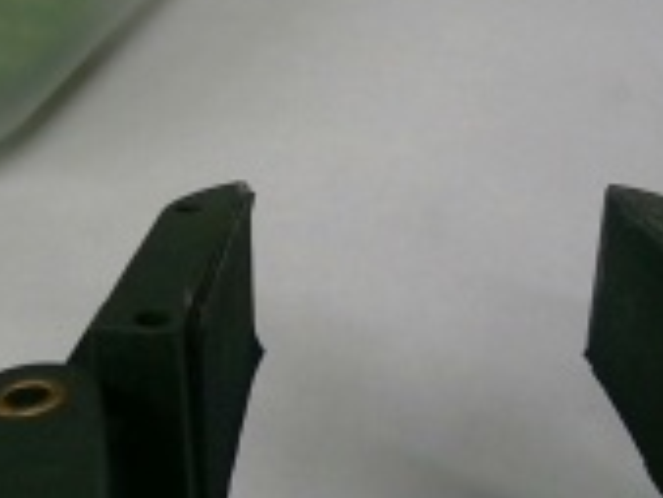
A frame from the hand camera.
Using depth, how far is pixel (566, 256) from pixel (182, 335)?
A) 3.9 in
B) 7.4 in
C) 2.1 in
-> A
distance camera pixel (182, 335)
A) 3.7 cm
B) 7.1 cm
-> B
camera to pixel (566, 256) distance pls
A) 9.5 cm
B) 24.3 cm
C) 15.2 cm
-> C
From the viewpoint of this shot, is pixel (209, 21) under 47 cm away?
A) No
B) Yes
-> B
